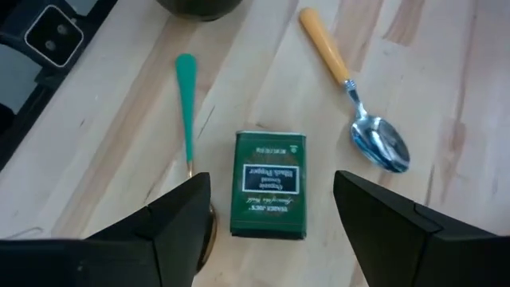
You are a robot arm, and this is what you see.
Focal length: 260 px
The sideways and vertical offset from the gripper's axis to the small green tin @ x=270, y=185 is 2 millimeters to the right and 45 millimeters down.
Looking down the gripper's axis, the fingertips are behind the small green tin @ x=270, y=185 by 80 millimeters.
